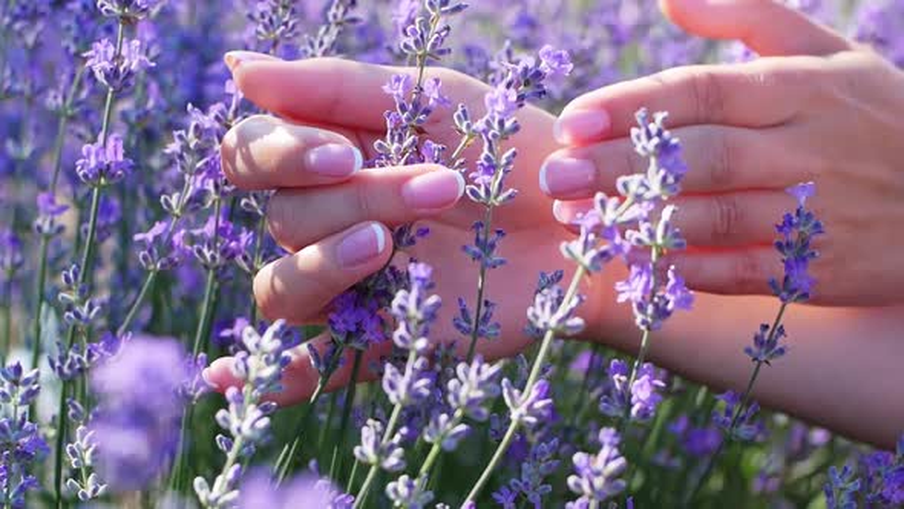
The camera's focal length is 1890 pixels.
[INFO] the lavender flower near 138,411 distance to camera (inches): 16.6
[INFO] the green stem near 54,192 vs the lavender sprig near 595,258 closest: lavender sprig
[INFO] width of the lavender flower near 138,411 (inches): 0.7
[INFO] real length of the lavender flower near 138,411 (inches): 1.4
